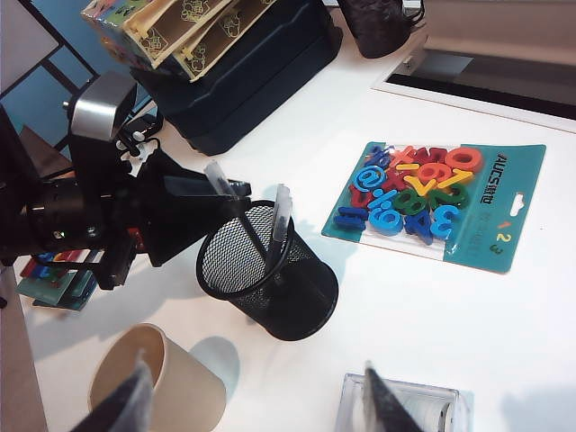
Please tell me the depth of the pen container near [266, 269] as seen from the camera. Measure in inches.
12.7 inches
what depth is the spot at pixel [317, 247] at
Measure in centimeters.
41.7 centimeters
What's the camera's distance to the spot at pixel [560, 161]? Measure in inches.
13.7 inches
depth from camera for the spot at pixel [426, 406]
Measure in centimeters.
25.1 centimeters
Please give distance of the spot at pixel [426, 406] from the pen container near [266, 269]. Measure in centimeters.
14.4 centimeters
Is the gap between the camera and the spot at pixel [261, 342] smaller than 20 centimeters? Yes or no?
no
